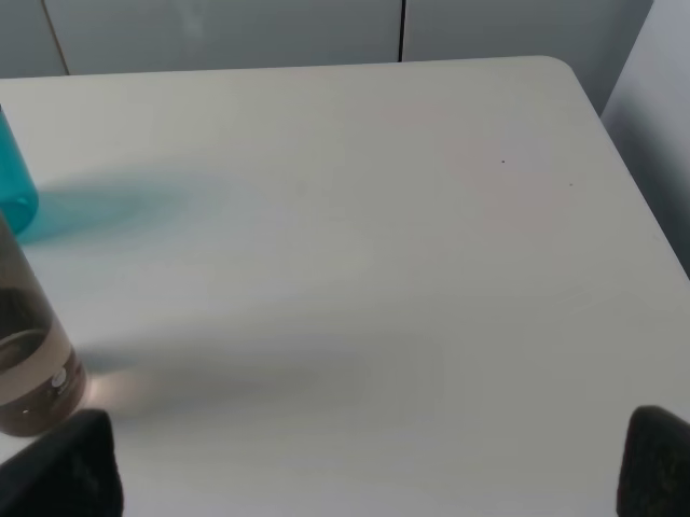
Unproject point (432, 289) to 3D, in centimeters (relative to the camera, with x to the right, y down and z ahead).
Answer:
(6.2, 2.2, 47.4)

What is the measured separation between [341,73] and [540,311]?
1.063 ft

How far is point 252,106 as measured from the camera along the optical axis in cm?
61.3

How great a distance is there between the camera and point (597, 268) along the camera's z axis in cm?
49.2

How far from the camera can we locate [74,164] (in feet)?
1.809

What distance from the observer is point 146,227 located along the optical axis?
1.657 feet

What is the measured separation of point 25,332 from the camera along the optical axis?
33.5cm

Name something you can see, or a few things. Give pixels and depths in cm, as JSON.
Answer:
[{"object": "cup", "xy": [12, 183], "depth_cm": 48.4}, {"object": "bottle", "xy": [28, 355], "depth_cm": 34.4}]

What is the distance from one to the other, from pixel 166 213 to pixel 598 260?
33.3 cm

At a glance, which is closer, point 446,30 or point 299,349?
point 299,349

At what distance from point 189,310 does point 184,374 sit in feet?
0.167

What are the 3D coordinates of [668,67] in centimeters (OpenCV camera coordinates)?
(32.6, -19.5, 67.3)

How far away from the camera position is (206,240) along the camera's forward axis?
0.498 m

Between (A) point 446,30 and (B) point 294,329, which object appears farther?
(A) point 446,30

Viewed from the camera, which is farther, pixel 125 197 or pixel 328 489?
pixel 125 197

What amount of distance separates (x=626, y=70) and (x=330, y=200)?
1.431 ft

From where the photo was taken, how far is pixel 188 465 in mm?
382

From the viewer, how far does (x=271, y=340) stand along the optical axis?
1.443 feet
